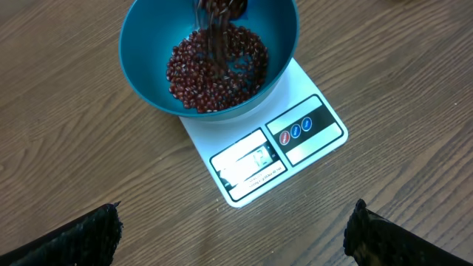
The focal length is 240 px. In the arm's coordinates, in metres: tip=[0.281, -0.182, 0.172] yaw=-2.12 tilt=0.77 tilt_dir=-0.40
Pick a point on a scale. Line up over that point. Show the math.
Scale: pixel (256, 147)
Spot straight below the gripper: (259, 213)
Offset right in the image ~ 0.000 m
Offset up in the image ~ 0.069 m
Image right, in the arm's axes = (cos(yaw), sin(yaw)) = (cos(-2.12), sin(-2.12)) = (-0.522, -0.853)
Image up, in the arm's axes = (-sin(yaw), cos(yaw)) = (0.853, -0.522)
Move = offset right * image right + offset up * image up = 0.000 * (-0.522, -0.853) + 0.069 * (0.853, -0.522) = (0.059, -0.036) m
Goal = tip + move = (0.281, -0.182) + (0.059, -0.036) = (0.340, -0.218) m
Distance to move = sqrt(0.059**2 + (-0.036)**2) = 0.069 m
Lined up before the move (within 0.02 m)? 0.069 >= 0.02, so no
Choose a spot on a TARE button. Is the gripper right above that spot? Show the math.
TARE button: pixel (306, 123)
Spot straight below the gripper: (259, 213)
Offset right in the image ~ 0.054 m
Offset up in the image ~ 0.095 m
Image right, in the arm's axes = (cos(yaw), sin(yaw)) = (cos(-2.12), sin(-2.12)) = (-0.522, -0.853)
Image up, in the arm's axes = (-sin(yaw), cos(yaw)) = (0.853, -0.522)
Move = offset right * image right + offset up * image up = 0.054 * (-0.522, -0.853) + 0.095 * (0.853, -0.522) = (0.053, -0.096) m
Goal = tip + move = (0.281, -0.182) + (0.053, -0.096) = (0.334, -0.278) m
Distance to move = sqrt(0.053**2 + (-0.096)**2) = 0.110 m
Lined up (within 0.02 m)? 0.110 >= 0.02, so no
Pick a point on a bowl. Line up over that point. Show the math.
Bowl: pixel (160, 21)
Spot straight below the gripper: (259, 213)
Offset right in the image ~ -0.100 m
Offset up in the image ~ 0.200 m
Image right, in the arm's axes = (cos(yaw), sin(yaw)) = (cos(-2.12), sin(-2.12)) = (-0.522, -0.853)
Image up, in the arm's axes = (-sin(yaw), cos(yaw)) = (0.853, -0.522)
Move = offset right * image right + offset up * image up = -0.100 * (-0.522, -0.853) + 0.200 * (0.853, -0.522) = (0.223, -0.019) m
Goal = tip + move = (0.281, -0.182) + (0.223, -0.019) = (0.504, -0.201) m
Distance to move = sqrt(0.223**2 + (-0.019)**2) = 0.224 m
Lined up before the move (within 0.02 m)? 0.224 >= 0.02, so no
